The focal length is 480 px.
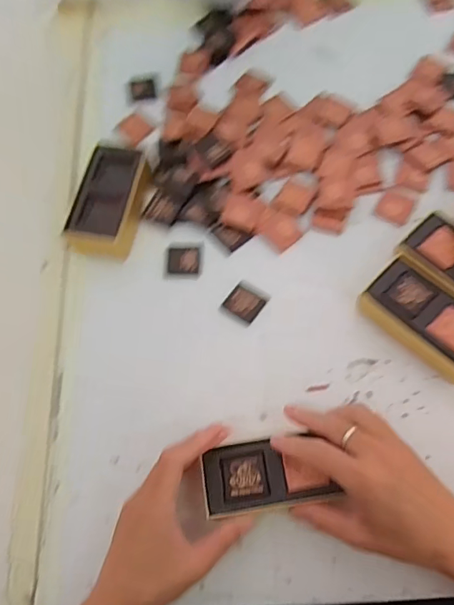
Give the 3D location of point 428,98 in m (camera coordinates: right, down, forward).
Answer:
(0.219, -0.214, 0.550)

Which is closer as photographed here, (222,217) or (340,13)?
(222,217)

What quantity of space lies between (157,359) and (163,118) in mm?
285

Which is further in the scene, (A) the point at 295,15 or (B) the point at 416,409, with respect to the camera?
(A) the point at 295,15

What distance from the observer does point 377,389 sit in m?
0.405

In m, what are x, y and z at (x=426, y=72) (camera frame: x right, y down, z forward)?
(0.226, -0.251, 0.579)

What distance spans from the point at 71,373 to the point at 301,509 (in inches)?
9.64

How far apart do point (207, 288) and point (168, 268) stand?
0.045 meters

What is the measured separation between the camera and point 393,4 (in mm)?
646

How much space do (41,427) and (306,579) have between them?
265 millimetres

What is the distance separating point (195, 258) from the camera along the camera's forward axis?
0.496m

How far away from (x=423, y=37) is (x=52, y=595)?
68.9 cm

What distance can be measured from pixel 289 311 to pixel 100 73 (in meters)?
0.388

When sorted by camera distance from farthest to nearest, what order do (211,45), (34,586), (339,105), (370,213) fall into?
1. (211,45)
2. (339,105)
3. (370,213)
4. (34,586)

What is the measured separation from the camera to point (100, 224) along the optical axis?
51.3 cm

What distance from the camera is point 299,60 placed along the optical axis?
0.607 m

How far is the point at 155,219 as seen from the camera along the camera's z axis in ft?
1.712

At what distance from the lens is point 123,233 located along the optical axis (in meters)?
0.510

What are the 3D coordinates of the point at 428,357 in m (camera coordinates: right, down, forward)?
(0.171, 0.047, 0.393)

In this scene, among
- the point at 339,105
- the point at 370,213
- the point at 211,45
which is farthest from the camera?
the point at 211,45

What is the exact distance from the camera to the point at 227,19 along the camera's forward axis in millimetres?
643

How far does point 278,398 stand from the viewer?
0.417 metres

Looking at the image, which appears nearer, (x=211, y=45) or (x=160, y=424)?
(x=160, y=424)
